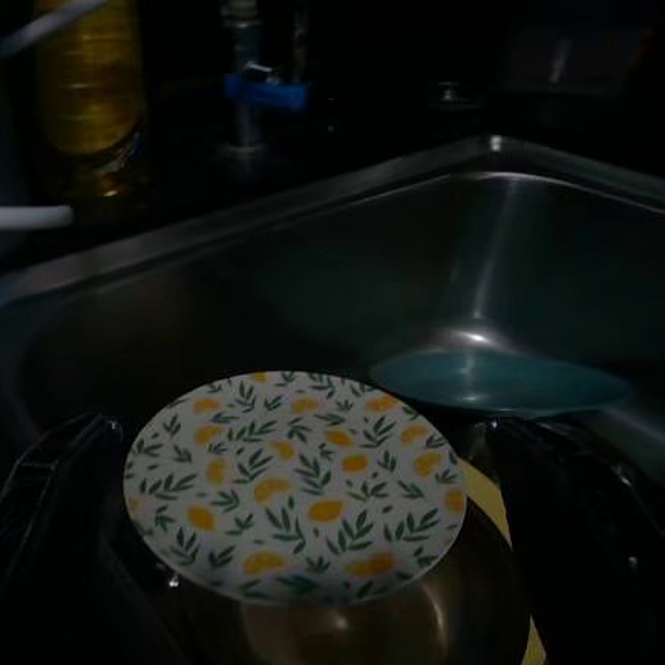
The plate near [279, 489] has a width of 19cm.
The estimated depth of the plate near [279, 489] from the camera is 34cm.
